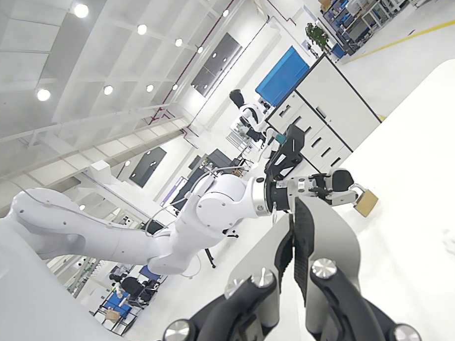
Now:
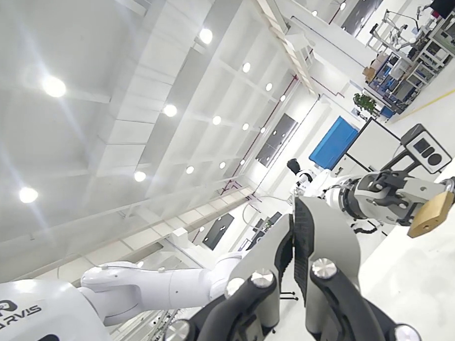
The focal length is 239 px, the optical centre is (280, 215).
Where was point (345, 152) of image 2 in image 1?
[294, 89]
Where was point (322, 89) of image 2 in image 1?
[272, 10]
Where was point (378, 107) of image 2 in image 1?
[330, 44]
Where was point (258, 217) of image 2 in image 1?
[194, 153]
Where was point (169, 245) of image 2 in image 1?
[88, 180]
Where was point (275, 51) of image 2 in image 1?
out of view
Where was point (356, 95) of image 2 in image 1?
[309, 25]
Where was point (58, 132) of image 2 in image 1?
out of view
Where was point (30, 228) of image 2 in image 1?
out of view
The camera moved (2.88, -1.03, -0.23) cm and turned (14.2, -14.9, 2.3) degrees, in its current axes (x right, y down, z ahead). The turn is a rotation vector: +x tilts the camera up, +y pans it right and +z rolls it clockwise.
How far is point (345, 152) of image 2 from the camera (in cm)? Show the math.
Match in image 1: (294, 89)
Lens distortion: small
Without the rotation = (294, 89) rotated by (-14.2, 14.9, -2.3) degrees = (351, 152)
Disparity in x = 351 - 345 = 6 px, too small to triangulate
Depth by eye: about 196.0 cm
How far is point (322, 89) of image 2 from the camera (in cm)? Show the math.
Match in image 1: (272, 10)
Lens distortion: too large to triangulate
Depth by eye: about 574.4 cm
